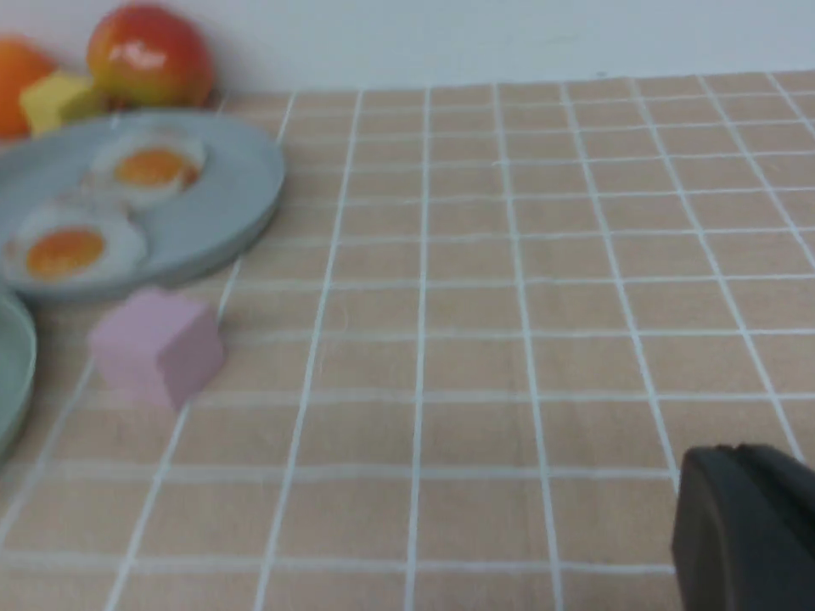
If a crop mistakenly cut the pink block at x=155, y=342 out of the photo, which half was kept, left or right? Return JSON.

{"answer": "right"}

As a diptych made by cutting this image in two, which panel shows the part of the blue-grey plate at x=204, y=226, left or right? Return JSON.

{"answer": "left"}

